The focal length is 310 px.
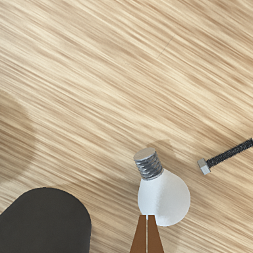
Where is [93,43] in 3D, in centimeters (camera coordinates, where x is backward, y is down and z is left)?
(-17.2, -4.6, 1.8)

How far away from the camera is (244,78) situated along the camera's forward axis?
172 mm

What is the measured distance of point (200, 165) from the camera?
0.185m

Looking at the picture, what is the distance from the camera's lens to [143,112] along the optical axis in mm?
184

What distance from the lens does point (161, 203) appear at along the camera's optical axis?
0.170 m

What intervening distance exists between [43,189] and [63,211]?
0.088ft

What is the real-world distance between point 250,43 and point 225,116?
0.043 m

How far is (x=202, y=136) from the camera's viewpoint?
0.186 m

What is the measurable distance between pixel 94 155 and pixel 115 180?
0.072ft

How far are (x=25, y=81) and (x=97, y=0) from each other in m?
0.063

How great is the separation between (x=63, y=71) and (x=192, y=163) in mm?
96

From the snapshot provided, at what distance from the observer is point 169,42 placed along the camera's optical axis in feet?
0.552

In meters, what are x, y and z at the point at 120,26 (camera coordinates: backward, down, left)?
(-0.168, -0.054, 0.003)

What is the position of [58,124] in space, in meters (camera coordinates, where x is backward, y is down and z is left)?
(-0.191, -0.001, 0.041)

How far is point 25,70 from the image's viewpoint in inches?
7.12

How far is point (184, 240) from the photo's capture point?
0.215 meters

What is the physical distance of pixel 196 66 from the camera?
172mm

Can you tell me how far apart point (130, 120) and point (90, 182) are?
5.1cm
